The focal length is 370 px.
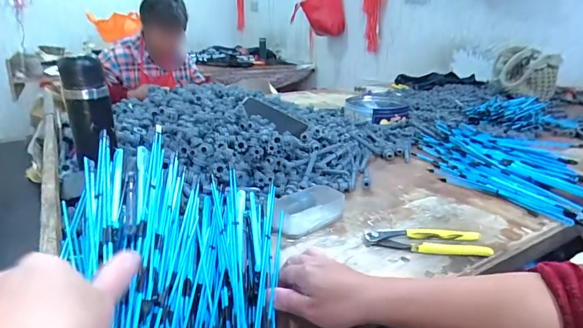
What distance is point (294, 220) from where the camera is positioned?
0.556 metres

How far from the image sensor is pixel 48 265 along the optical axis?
0.708ft

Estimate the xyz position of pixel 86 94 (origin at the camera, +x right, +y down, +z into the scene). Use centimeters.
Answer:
(-33.6, -11.3, 60.8)

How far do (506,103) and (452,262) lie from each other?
2.505 feet

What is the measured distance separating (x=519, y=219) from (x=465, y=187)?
4.62 inches

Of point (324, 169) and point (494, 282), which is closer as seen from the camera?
point (494, 282)

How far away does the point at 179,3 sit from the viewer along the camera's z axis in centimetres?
180.4

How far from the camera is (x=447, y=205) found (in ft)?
2.094

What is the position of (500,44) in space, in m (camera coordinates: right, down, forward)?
(0.934, -0.535, 1.667)

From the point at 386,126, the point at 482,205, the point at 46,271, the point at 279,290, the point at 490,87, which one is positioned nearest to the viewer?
the point at 46,271

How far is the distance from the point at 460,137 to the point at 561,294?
658 mm

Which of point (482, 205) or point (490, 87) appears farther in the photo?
point (490, 87)

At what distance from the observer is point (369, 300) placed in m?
0.333

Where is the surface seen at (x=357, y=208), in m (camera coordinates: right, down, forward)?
(0.112, 0.075, 0.629)

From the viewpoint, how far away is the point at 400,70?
1867mm

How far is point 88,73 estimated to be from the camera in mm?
609

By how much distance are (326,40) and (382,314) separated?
2646mm

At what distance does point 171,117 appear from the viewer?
750 mm

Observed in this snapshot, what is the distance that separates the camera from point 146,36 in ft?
6.098

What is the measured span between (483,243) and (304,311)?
0.310m

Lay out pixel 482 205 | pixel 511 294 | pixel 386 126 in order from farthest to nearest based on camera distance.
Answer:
pixel 386 126 > pixel 482 205 > pixel 511 294

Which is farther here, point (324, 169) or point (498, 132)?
point (498, 132)

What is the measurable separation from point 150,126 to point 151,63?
1263 millimetres
